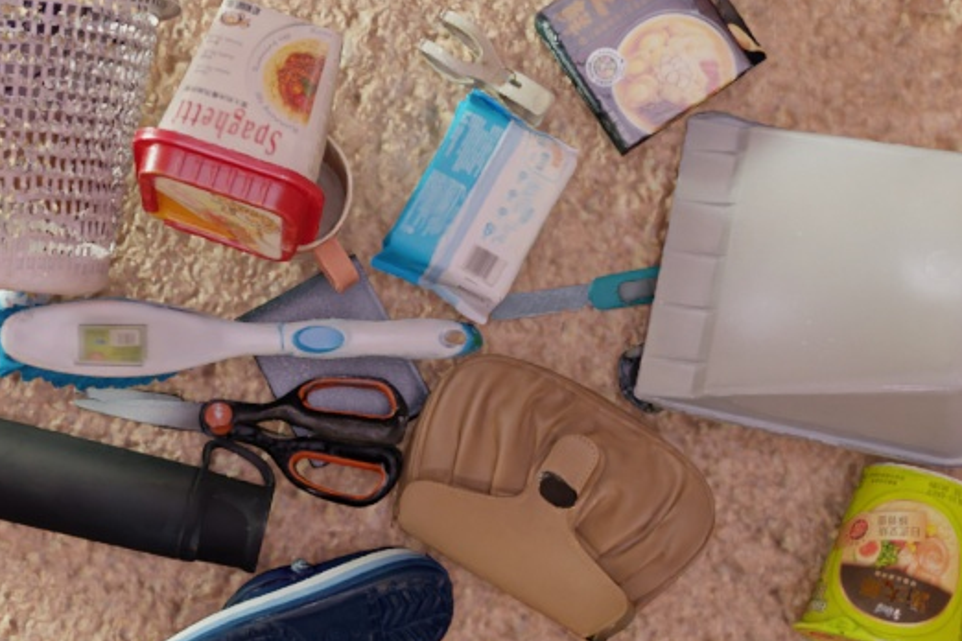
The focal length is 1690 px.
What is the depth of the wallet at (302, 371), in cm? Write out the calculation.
Opposite edges: (303, 280), (391, 443)
True span ≈ 12.7 cm
Span in the image = √((391 − 303)² + (443 − 280)²) = 185 px
Depth = focal length × true span ÷ span in the image = 1690 × 12.7 ÷ 185 = 116.0 cm
